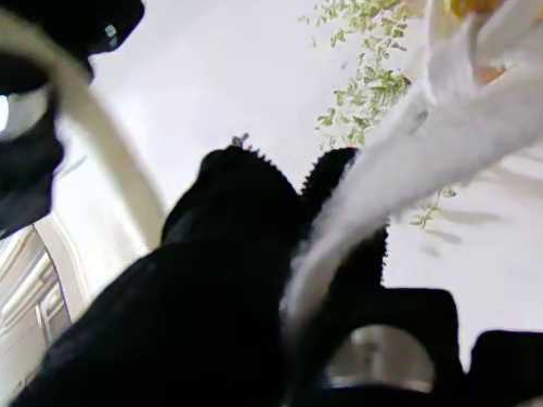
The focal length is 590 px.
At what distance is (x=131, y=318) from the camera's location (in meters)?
0.072

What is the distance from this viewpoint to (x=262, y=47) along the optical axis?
0.649 meters

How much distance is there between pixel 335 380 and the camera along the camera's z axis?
0.066 metres

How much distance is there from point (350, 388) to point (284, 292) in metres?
0.017

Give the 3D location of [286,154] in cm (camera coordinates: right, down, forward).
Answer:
(1.8, -4.7, 58.1)

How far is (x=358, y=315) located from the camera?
0.072m

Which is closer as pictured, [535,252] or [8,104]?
[8,104]

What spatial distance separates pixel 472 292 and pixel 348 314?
0.397 m

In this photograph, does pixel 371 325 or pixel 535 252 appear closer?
pixel 371 325

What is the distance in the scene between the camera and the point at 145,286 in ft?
0.247

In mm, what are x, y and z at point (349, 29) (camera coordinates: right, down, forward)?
(80, -174, 594)

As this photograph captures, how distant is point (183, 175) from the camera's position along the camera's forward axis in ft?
2.126

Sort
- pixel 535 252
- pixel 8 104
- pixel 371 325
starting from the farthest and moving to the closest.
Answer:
pixel 535 252
pixel 8 104
pixel 371 325

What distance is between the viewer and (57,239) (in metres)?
0.773

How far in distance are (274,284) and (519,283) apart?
39.2 centimetres

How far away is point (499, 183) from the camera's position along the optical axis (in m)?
0.454

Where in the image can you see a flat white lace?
[501,99]
